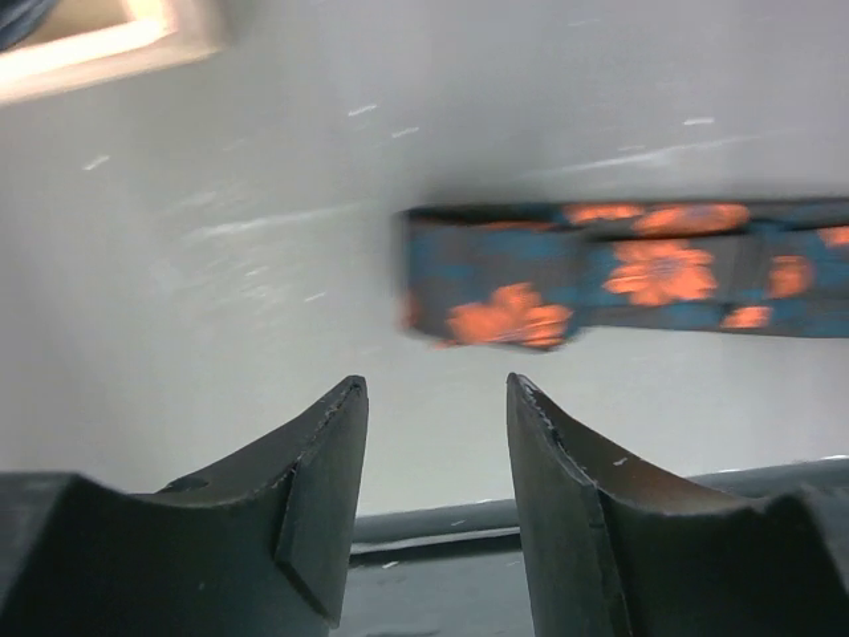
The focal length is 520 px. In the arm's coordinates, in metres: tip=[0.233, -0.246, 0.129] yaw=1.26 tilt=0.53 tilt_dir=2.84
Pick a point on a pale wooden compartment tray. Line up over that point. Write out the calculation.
Pale wooden compartment tray: pixel (93, 40)
Where the gripper would land: (437, 307)
Gap right in the image ≈ -0.119 m
Gap up in the image ≈ 0.102 m
Image right, in the arm's axes = (cos(yaw), sin(yaw)) = (cos(1.26), sin(1.26)) = (0.306, 0.952)
Image up, in the arm's axes = (-sin(yaw), cos(yaw)) = (-0.952, 0.306)
Move = gap right × image right + gap up × image up = -0.119 × (0.306, 0.952) + 0.102 × (-0.952, 0.306) = (-0.134, -0.082) m
Target = tip + move = (0.233, -0.246) + (-0.134, -0.082) = (0.099, -0.328) m
Length of the move = √((-0.134)² + (-0.082)²) = 0.157 m
Already lined up (within 0.02 m)? 0.157 ≥ 0.02, so no
